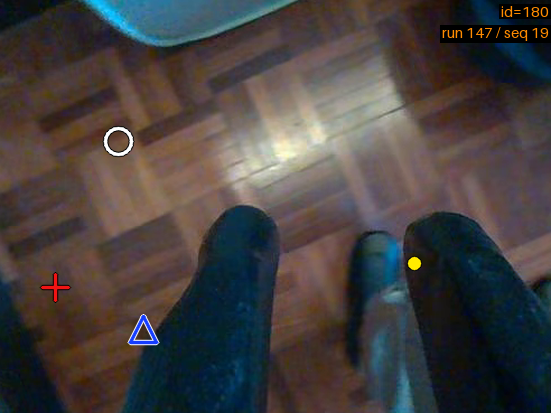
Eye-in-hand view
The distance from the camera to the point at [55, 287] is 68.1cm.
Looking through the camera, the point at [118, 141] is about 66.7cm away.
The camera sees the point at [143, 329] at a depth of 67.4cm.
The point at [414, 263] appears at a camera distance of 9.7cm.
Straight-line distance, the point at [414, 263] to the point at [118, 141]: 63.4cm.
